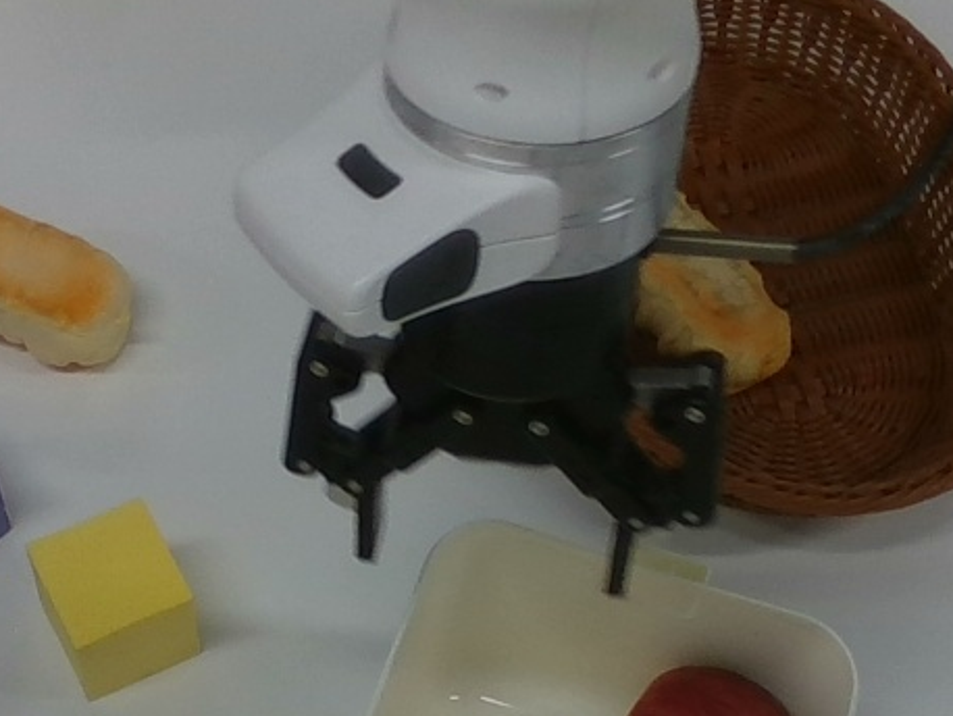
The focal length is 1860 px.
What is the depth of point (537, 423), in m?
0.603
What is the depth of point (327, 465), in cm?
65.6
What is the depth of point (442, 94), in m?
0.492
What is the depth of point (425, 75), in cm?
49.4
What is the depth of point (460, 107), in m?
0.490
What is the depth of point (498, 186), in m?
0.496
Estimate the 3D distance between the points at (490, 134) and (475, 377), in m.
0.094
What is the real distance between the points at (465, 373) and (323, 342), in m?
0.062
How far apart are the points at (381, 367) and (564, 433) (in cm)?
6.4
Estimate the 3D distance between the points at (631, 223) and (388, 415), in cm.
14.4
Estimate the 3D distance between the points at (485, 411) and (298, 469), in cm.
7.4
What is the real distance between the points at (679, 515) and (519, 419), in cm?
6.7
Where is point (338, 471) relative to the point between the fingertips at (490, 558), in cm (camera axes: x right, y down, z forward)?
-5.6, -3.0, -3.0
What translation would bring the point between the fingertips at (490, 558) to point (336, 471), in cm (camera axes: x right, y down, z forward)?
-5.7, -3.0, -3.0
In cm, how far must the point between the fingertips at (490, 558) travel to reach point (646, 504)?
7.3
